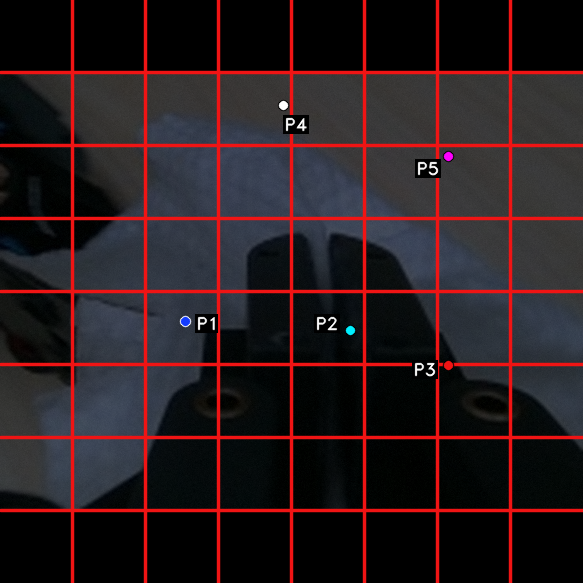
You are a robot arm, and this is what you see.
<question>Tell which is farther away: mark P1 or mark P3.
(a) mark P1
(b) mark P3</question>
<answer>a</answer>
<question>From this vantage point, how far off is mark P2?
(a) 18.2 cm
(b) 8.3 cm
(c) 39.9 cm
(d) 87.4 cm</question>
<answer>b</answer>
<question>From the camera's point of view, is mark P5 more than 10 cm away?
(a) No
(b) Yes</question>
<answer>b</answer>
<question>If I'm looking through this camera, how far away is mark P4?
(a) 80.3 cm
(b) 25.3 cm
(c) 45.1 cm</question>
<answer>b</answer>
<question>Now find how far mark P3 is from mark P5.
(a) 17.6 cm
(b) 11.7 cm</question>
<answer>a</answer>
